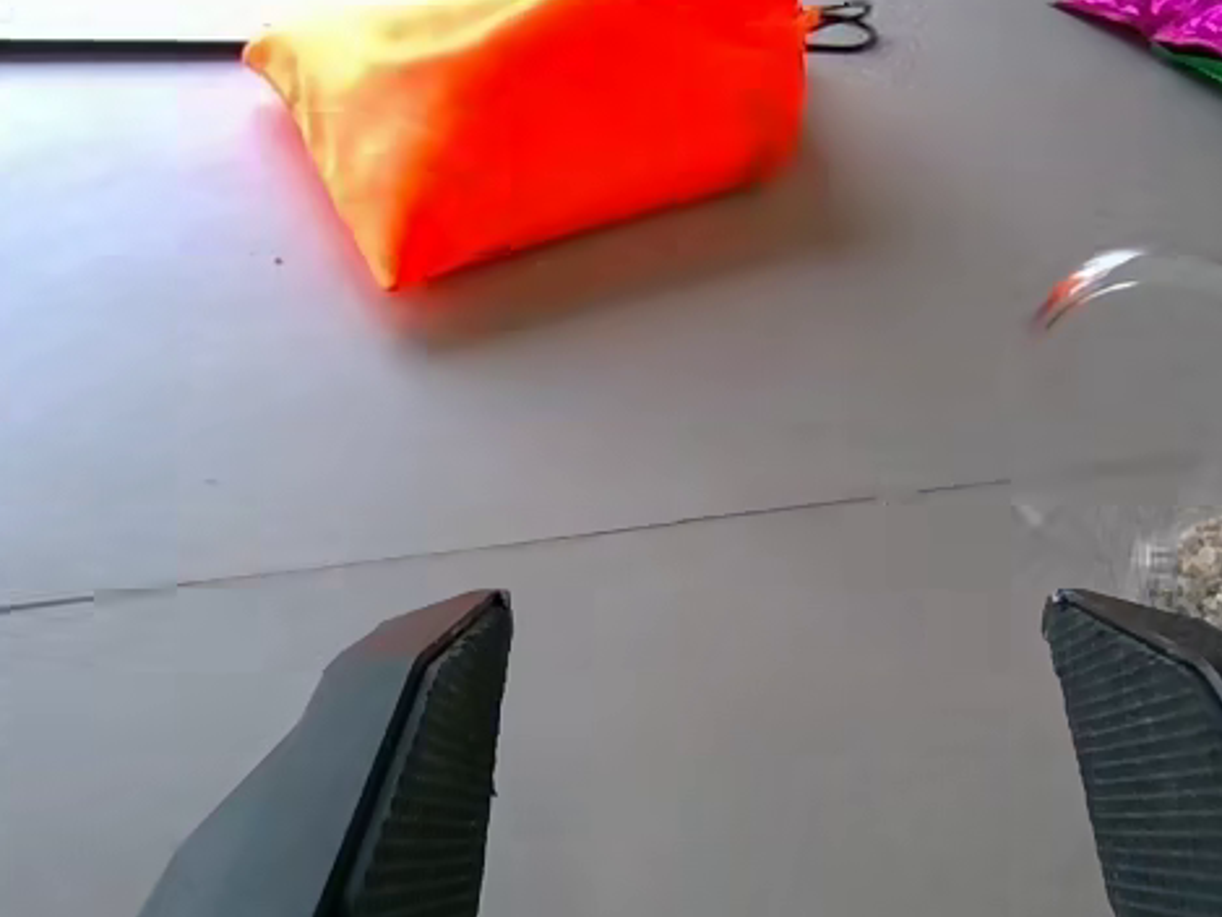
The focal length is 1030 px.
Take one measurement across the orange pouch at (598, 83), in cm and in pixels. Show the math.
Actual size ≈ 16.1 cm
Endpoints: (319, 165), (817, 20)
Size in pixels = √((817 − 319)² + (165 − 20)²) = 519 px
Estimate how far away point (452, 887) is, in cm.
7.9
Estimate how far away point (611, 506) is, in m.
0.243
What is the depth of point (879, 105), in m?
0.398
